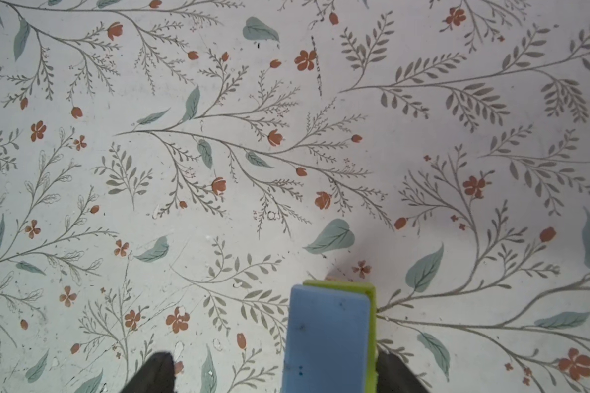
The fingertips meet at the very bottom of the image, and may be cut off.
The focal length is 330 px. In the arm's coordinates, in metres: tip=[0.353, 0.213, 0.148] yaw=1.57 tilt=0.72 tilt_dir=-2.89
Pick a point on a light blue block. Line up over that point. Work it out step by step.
Light blue block: at (326, 341)
Spot straight below the gripper: (288, 349)
Offset right in the picture ≈ 0.013 m
Offset up in the picture ≈ 0.003 m
Picture right, in the arm's axes = (cos(yaw), sin(yaw)) = (cos(1.57), sin(1.57)) = (0.001, 1.000)
Picture up, in the arm's axes = (-sin(yaw), cos(yaw)) = (-1.000, 0.001)
Move = offset right × picture right + offset up × picture up = 0.013 × (0.001, 1.000) + 0.003 × (-1.000, 0.001) = (-0.003, 0.013) m
Target = tip + move = (0.353, 0.213) + (-0.003, 0.013) = (0.350, 0.226) m
Distance to move = √((-0.003)² + 0.013²) = 0.013 m
Lined up already (within 0.02 m)? 0.013 < 0.02, so yes
